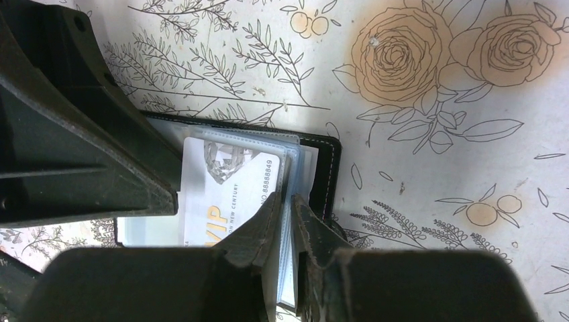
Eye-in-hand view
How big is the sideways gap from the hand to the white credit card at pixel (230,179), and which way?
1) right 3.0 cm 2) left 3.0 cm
2) left 3.0 cm
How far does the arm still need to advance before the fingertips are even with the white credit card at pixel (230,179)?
1.3 cm
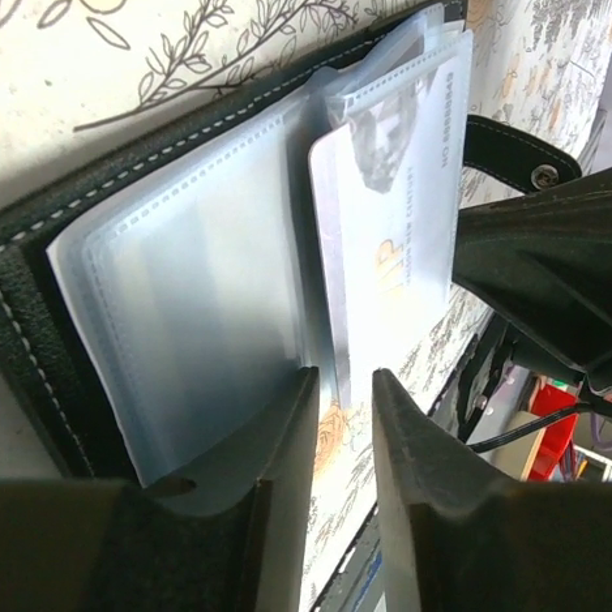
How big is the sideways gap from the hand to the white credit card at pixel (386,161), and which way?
right 1.0 cm
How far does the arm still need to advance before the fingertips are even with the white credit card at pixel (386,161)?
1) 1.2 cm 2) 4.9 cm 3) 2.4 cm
3) 2.4 cm
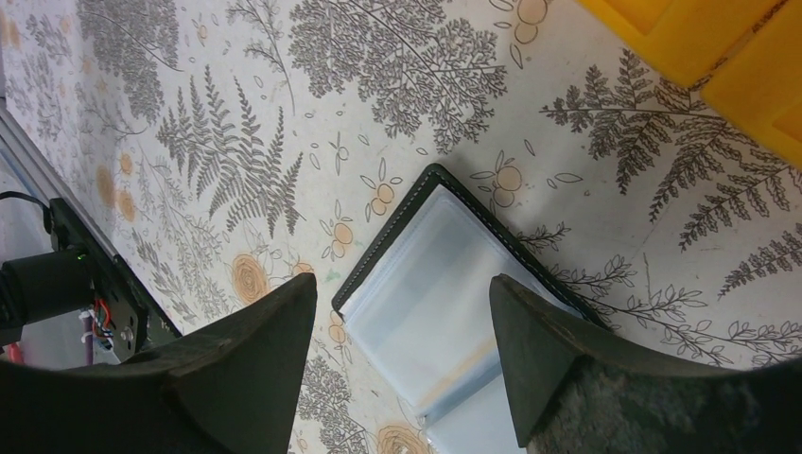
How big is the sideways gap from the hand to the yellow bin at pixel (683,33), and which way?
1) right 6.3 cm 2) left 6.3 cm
1) right 6.3 cm
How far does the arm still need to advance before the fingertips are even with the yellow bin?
1.1 cm
